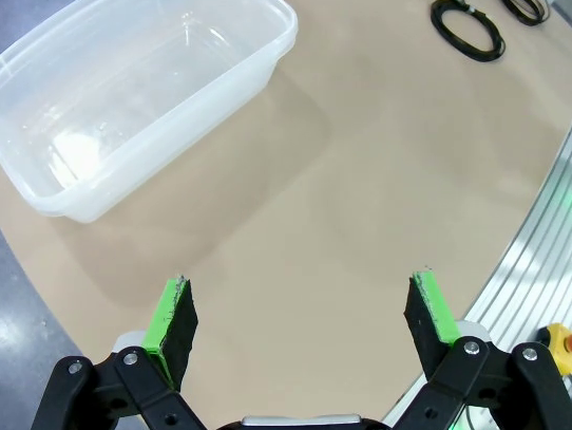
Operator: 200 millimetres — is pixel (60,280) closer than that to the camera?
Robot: No
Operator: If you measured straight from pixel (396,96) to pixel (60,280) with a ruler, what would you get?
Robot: 488 millimetres
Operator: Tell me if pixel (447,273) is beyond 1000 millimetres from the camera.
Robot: No
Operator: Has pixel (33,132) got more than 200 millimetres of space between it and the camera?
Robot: Yes
